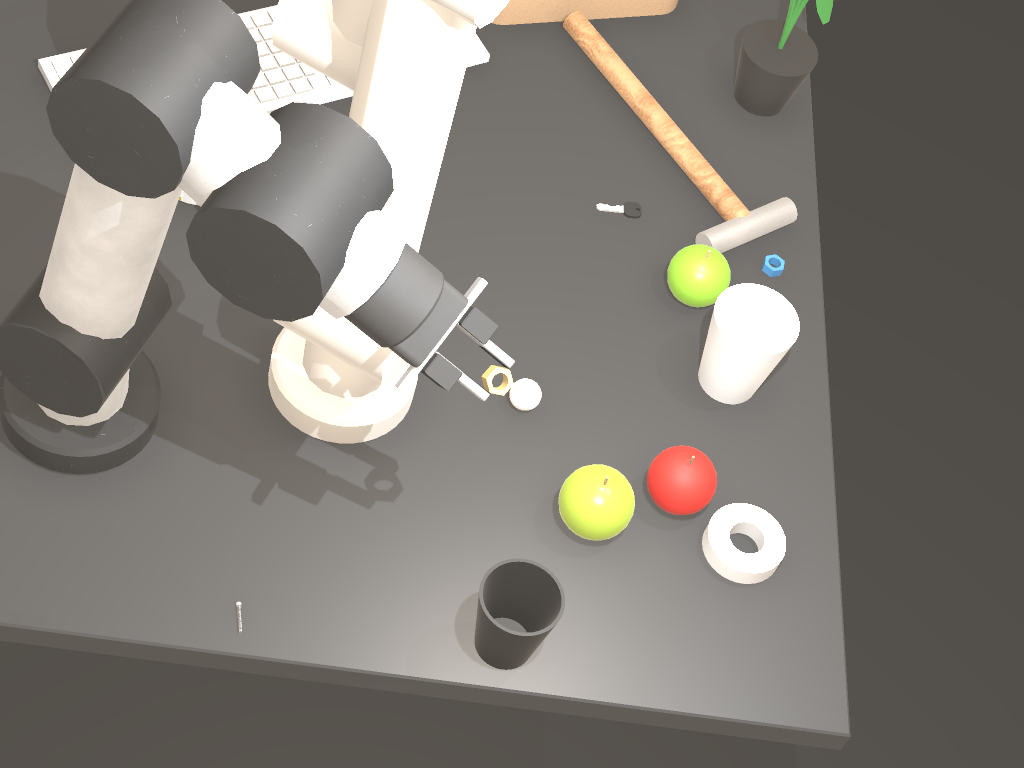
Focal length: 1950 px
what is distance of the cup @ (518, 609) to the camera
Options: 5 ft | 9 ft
5 ft
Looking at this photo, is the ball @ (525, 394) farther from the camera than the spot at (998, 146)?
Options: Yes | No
No
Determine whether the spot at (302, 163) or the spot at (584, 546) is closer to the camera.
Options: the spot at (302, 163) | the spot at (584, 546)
the spot at (302, 163)
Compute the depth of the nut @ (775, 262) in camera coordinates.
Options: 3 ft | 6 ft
6 ft
